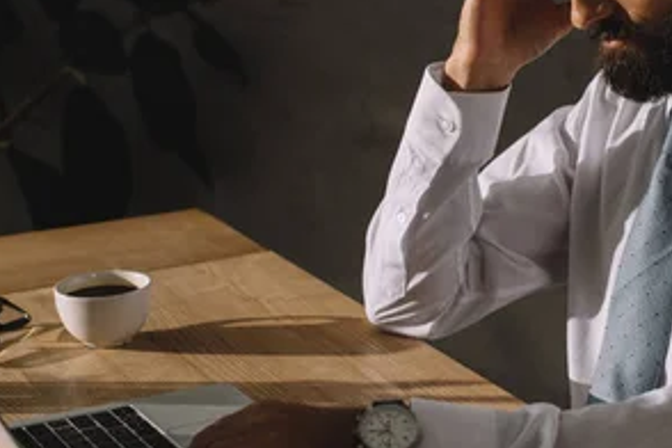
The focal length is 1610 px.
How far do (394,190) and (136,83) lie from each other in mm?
1163

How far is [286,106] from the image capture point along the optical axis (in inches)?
126

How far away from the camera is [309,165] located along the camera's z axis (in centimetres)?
323

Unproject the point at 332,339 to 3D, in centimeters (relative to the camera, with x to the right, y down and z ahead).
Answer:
(0, 13, 176)

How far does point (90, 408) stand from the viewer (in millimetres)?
1576

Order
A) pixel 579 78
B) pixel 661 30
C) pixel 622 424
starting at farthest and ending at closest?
pixel 579 78 > pixel 661 30 > pixel 622 424

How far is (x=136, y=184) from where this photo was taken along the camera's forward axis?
3285 mm

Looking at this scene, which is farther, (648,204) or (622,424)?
(648,204)

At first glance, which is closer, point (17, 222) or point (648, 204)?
point (648, 204)

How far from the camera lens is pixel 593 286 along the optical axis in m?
1.96

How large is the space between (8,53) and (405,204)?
147cm

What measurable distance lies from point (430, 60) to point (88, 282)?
4.61 ft

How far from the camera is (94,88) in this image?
10.5ft

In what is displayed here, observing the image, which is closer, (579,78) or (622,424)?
(622,424)

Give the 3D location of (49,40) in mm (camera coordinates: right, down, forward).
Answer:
(-559, -359, 3187)

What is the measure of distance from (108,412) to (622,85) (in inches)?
25.7

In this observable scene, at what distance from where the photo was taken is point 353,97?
3.16 metres

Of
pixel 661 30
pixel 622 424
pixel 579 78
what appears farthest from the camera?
pixel 579 78

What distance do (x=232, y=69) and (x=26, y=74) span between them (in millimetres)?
421

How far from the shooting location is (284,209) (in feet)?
10.7

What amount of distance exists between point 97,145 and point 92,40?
20cm

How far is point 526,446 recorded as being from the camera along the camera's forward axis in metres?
1.32

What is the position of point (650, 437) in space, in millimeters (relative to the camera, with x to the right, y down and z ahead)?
(263, 179, 1330)
